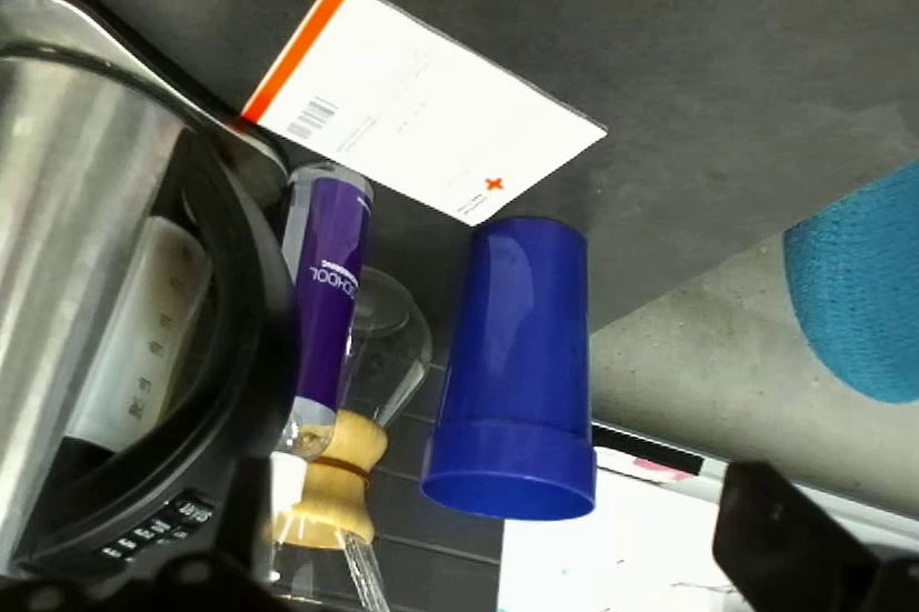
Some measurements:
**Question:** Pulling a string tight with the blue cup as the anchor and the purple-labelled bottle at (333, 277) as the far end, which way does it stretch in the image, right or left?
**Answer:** left

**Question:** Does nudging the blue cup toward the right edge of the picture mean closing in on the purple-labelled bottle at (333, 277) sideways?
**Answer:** no

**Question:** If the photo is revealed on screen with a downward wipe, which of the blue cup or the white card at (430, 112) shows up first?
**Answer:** the white card

